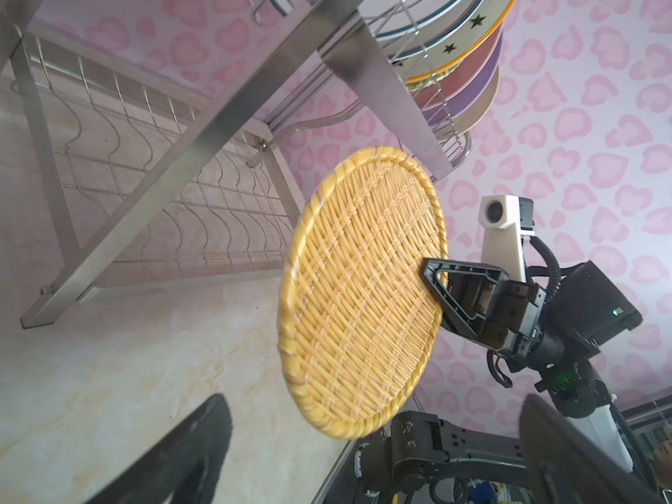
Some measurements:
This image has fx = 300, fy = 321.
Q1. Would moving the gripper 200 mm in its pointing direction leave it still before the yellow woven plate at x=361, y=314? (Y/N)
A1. N

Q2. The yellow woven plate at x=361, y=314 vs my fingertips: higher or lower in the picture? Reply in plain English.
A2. In the picture, the yellow woven plate at x=361, y=314 appears higher than the fingertips.

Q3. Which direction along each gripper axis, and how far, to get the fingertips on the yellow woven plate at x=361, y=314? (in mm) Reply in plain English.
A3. Using the gripper's own axes, the move from the fingertips to the yellow woven plate at x=361, y=314 is 8 mm left, 41 mm down and 92 mm forward.

